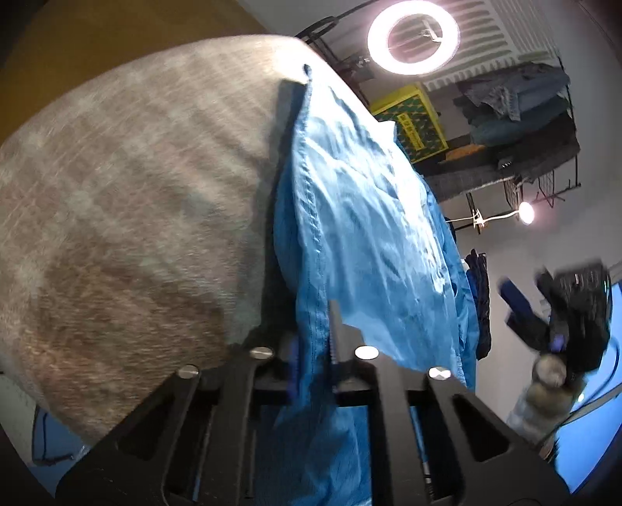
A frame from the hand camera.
Of pixel (348,109) and the checked tabletop located at (128,202), the one in front from the camera's view is the checked tabletop located at (128,202).
In terms of distance to the camera, between pixel (225,216) and pixel (145,171) the larger belongs to pixel (225,216).
As far as I can tell, pixel (345,383) is 0.071 m from the camera.
Pixel (287,389) sits 0.067 m from the camera.
As the crow flies, pixel (348,109) to the checked tabletop located at (128,202) is 0.322 m.
Pixel (227,232) appears at a camera distance of 0.119 m.
